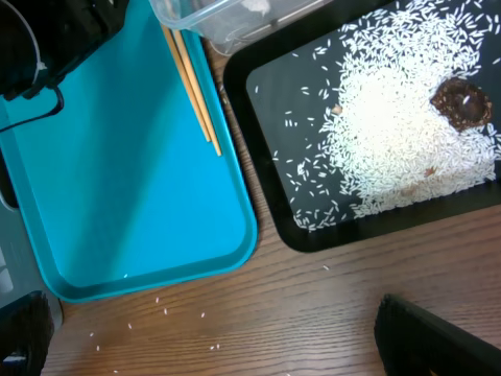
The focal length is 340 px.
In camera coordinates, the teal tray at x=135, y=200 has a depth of 0.394 meters.
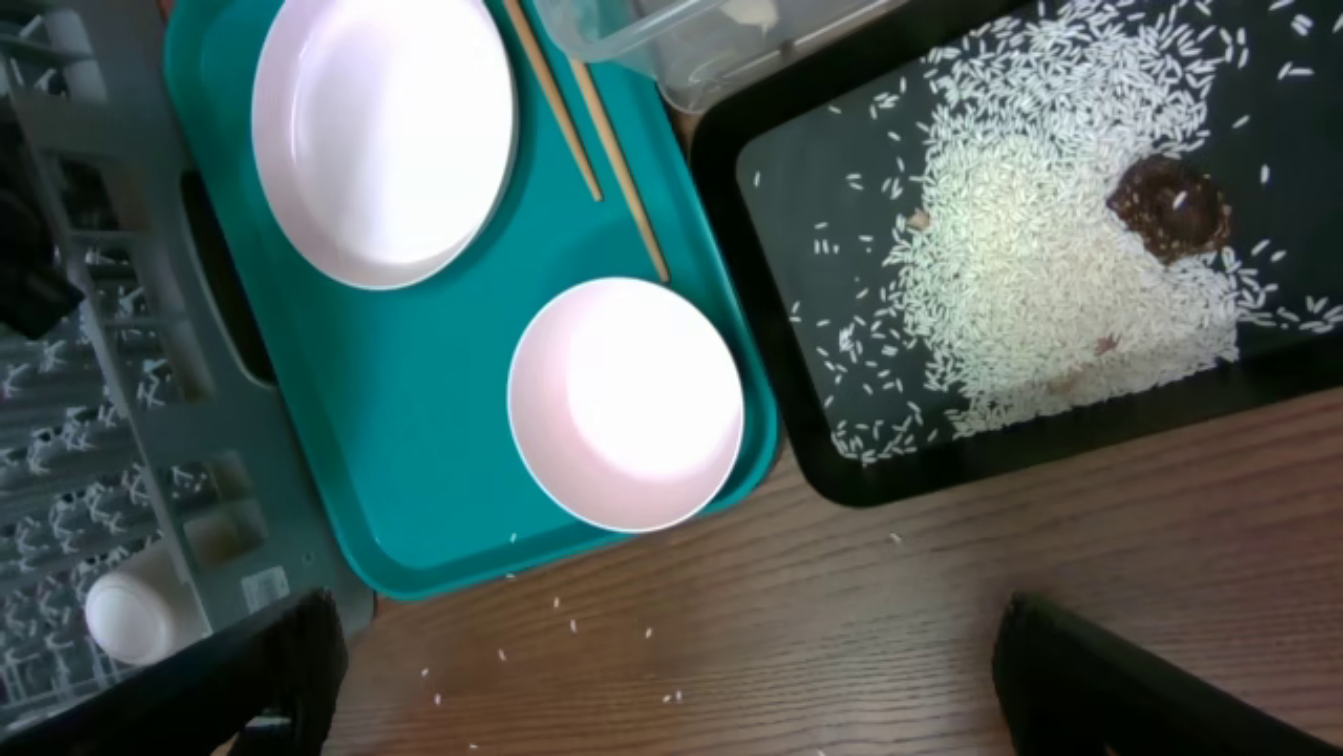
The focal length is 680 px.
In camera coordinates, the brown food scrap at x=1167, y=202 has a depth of 0.266 meters.
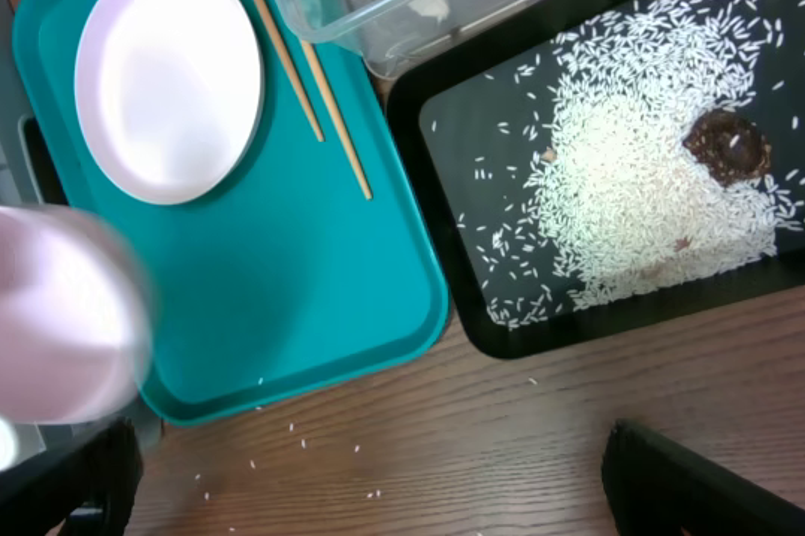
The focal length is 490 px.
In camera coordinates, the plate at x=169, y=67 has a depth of 0.391 meters.
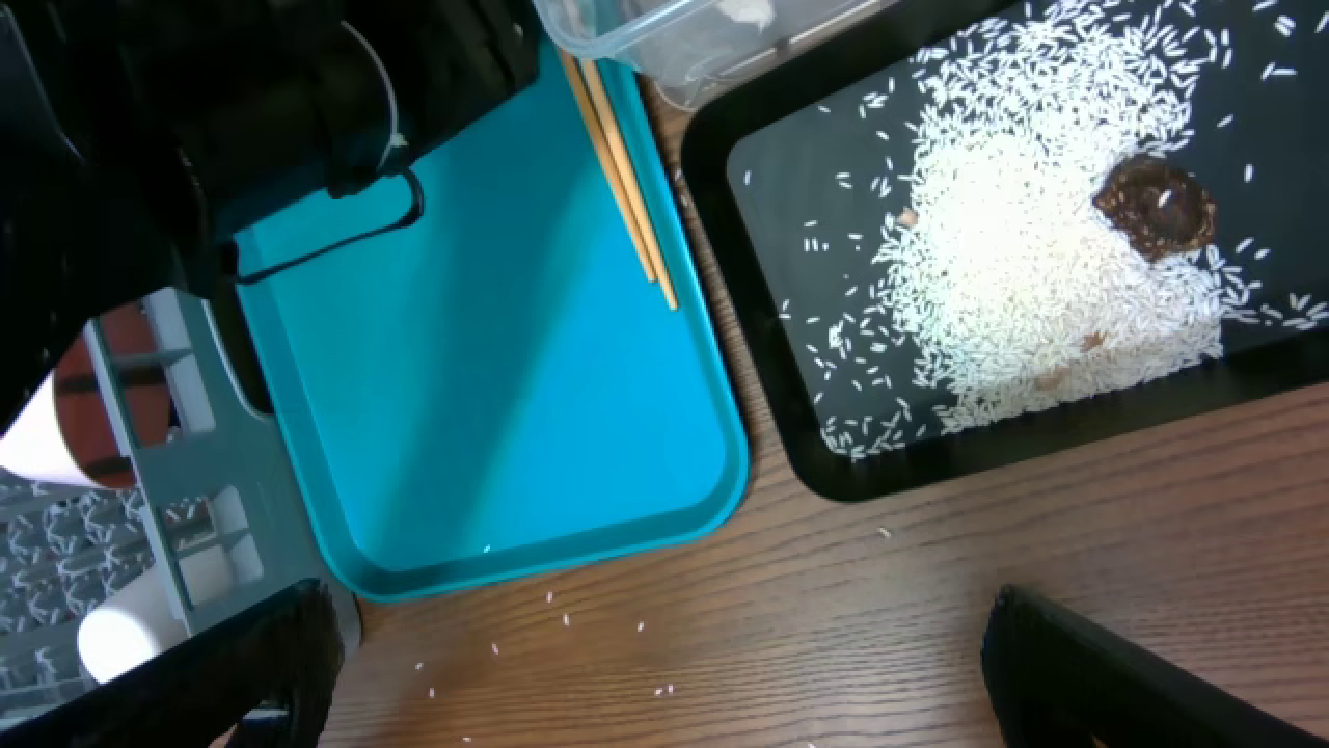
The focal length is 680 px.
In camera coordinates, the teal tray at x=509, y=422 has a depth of 0.395 meters.
